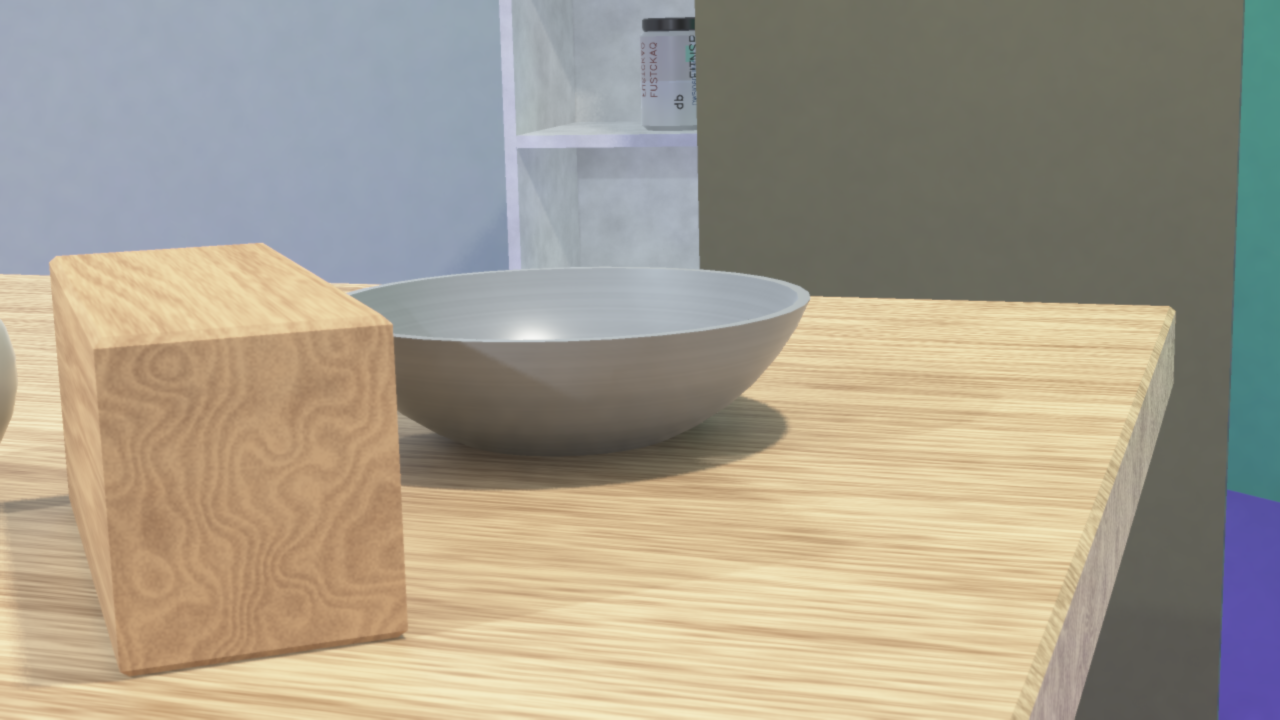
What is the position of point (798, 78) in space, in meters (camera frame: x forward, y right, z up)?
(1.442, 0.128, 0.228)

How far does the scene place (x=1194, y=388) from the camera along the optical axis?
1381 millimetres

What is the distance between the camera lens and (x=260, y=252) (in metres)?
0.379

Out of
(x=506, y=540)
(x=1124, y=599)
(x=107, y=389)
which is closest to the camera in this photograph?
(x=107, y=389)

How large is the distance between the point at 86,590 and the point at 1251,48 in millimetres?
2722

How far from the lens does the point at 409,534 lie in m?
0.363

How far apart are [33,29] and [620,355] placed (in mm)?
2434

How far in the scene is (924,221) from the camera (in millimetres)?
1428

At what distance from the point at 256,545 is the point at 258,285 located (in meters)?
0.060

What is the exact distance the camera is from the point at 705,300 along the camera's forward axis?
0.489m

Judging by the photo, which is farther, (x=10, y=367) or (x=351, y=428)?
(x=10, y=367)

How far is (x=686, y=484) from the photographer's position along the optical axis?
0.397 meters

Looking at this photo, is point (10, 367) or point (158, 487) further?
point (10, 367)

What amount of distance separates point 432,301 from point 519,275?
0.092 feet

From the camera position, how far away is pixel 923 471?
40.3cm

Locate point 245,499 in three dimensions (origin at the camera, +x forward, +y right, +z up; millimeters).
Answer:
(286, -63, -22)

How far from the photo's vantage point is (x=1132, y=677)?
1.439 m
